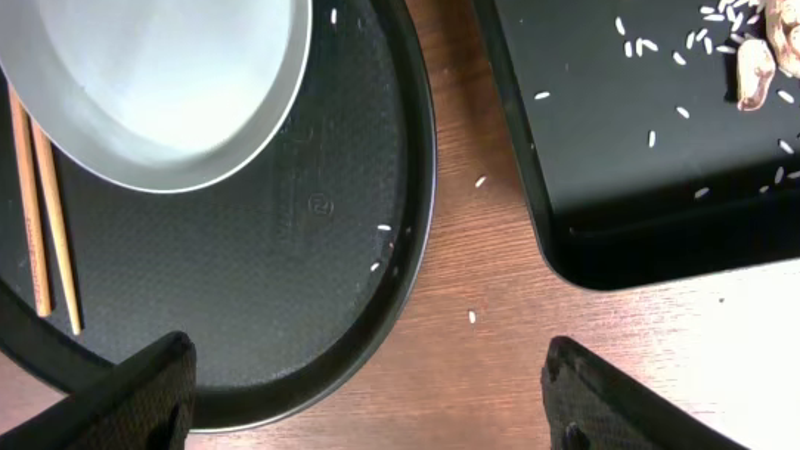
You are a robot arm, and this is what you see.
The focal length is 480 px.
**Question:** Test item: indicate whether the tray at (628, 230) is located left or right of the gripper.
[A] left [B] right
**Answer:** [B] right

**Question:** How far must the jaws travel forward to reach the level of the tray at (628, 230)?
[A] 0.121 m [B] 0.063 m
**Answer:** [A] 0.121 m

